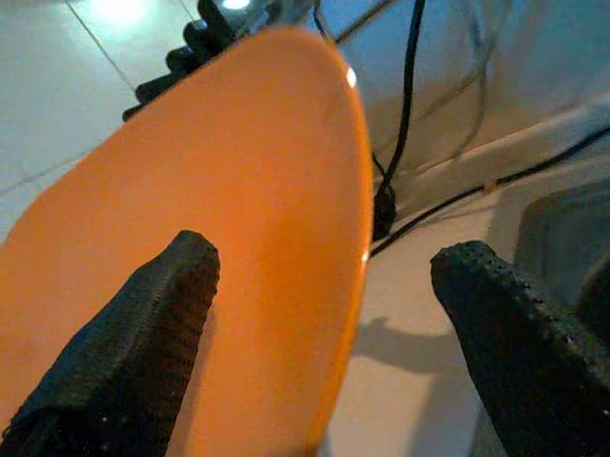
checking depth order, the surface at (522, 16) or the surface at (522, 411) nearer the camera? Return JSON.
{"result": "surface at (522, 411)"}
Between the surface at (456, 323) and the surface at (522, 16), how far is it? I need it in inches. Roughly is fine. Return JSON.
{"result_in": 12}
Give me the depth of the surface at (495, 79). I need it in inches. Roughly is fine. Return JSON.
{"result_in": 13}
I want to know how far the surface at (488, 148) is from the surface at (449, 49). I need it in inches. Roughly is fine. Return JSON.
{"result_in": 4}
